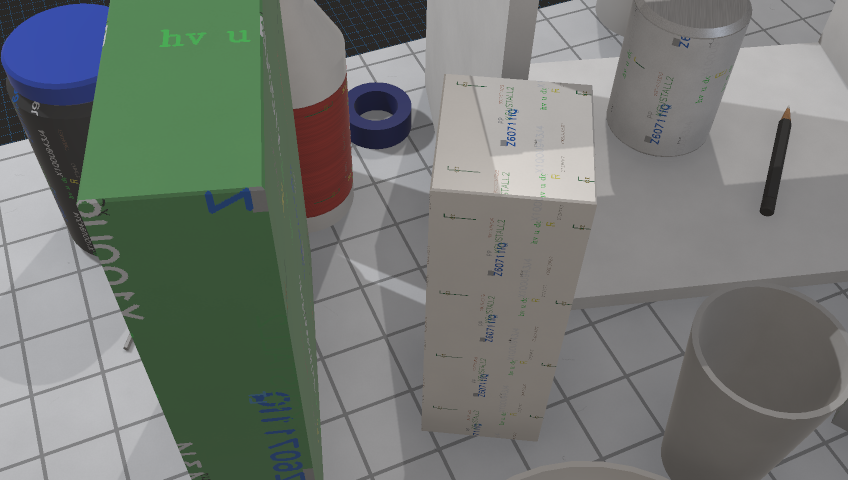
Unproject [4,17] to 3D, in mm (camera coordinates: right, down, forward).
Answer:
(-1017, -539, 2166)

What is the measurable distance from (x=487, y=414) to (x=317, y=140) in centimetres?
19.0

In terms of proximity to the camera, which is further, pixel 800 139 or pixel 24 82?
pixel 800 139

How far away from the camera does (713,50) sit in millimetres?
553

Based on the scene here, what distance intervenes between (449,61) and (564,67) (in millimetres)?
165

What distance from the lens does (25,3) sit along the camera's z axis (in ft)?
7.230

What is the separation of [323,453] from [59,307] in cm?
19.5

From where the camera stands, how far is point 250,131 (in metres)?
0.261

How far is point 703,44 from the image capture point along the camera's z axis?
0.548m

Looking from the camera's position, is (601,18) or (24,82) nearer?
(24,82)

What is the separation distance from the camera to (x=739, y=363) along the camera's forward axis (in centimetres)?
47.0

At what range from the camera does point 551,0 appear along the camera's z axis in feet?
7.393

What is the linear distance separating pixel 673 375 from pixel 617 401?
1.57 inches

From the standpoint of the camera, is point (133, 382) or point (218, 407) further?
point (133, 382)

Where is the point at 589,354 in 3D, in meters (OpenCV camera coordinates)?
(0.100, 0.069, 0.538)

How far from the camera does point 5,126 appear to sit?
1924mm

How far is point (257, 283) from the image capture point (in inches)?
10.97

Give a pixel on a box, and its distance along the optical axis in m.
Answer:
(504,249), 0.373 m
